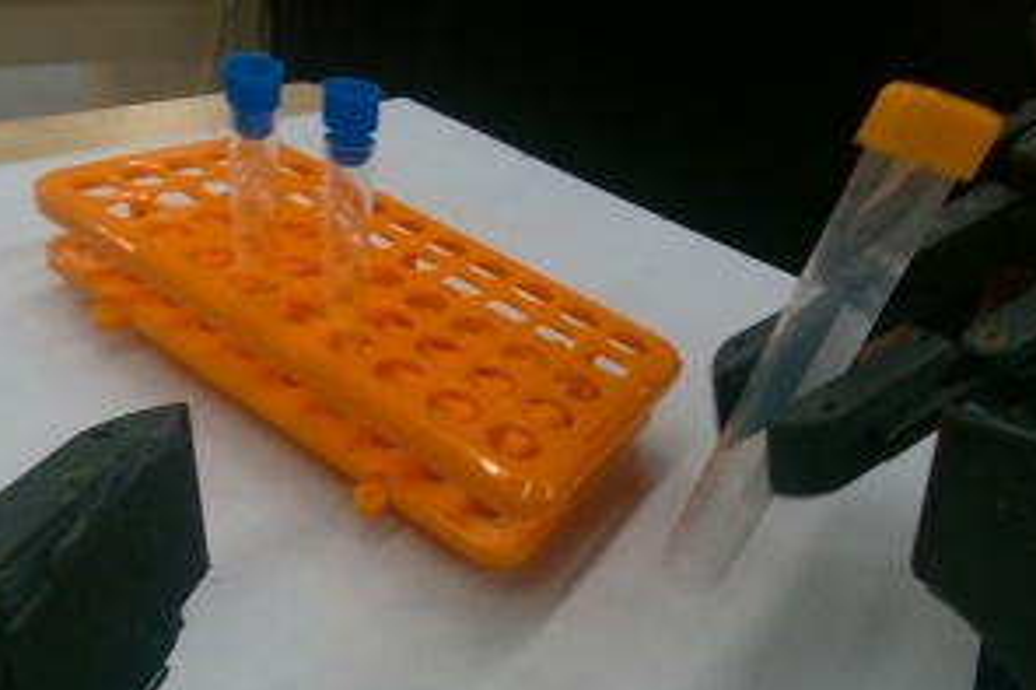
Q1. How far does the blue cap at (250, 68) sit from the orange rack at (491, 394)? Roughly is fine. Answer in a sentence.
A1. The distance of the orange rack at (491, 394) from the blue cap at (250, 68) is about 12 cm.

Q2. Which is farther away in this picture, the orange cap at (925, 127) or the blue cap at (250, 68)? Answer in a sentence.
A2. Of the orange cap at (925, 127) and the blue cap at (250, 68), the one sitting further away is the blue cap.

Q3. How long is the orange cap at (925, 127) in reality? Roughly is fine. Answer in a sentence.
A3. Measured end to end, the orange cap at (925, 127) is approximately 2 cm.

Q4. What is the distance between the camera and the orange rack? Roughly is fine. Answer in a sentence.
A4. The image puts the orange rack at a depth of 25 cm.

